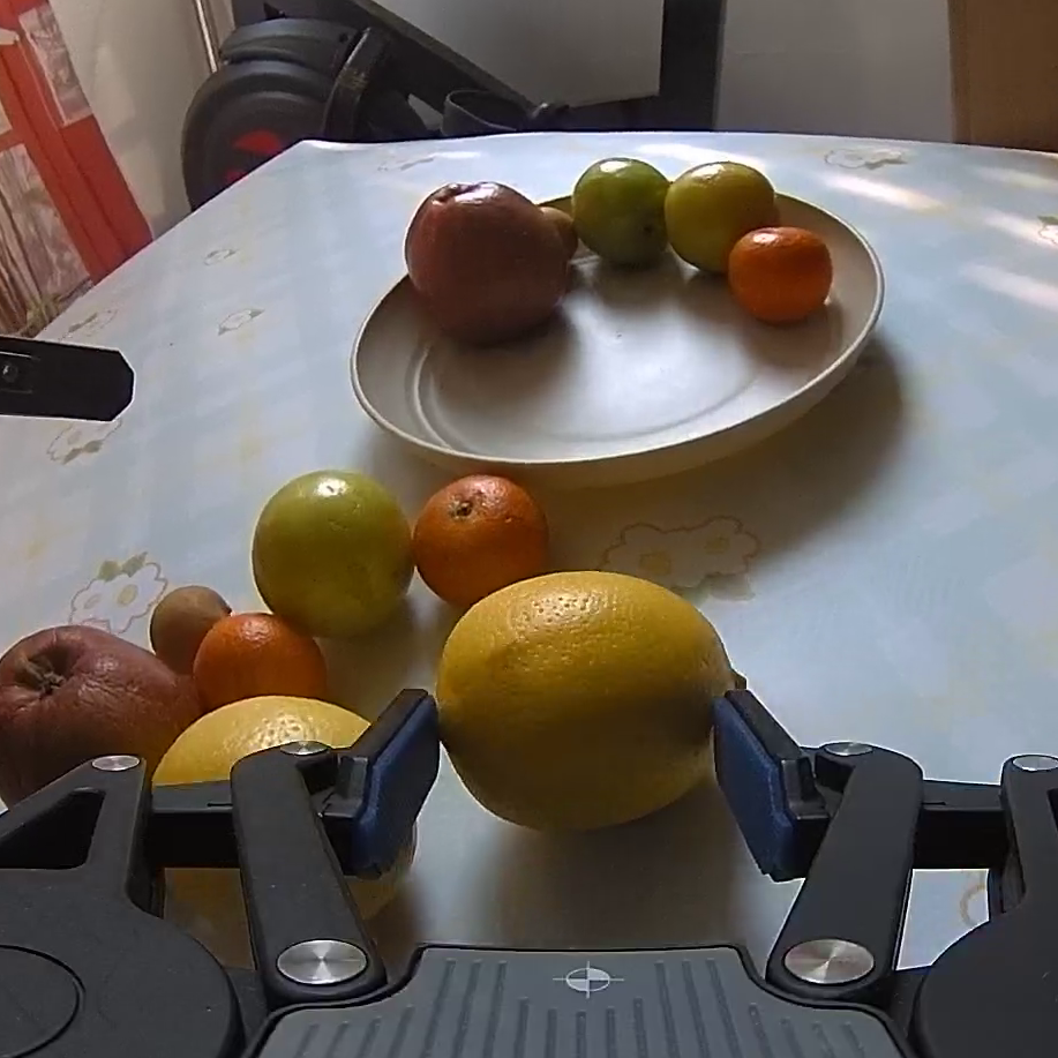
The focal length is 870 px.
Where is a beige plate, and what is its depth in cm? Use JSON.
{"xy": [617, 396], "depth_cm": 31.8}
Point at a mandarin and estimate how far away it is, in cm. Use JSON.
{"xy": [781, 271], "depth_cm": 31.1}
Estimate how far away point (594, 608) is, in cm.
13.9
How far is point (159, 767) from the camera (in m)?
0.170
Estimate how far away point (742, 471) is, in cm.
27.4
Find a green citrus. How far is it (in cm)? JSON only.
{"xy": [332, 555], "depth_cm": 23.2}
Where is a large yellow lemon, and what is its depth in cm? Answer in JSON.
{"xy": [583, 691], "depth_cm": 13.3}
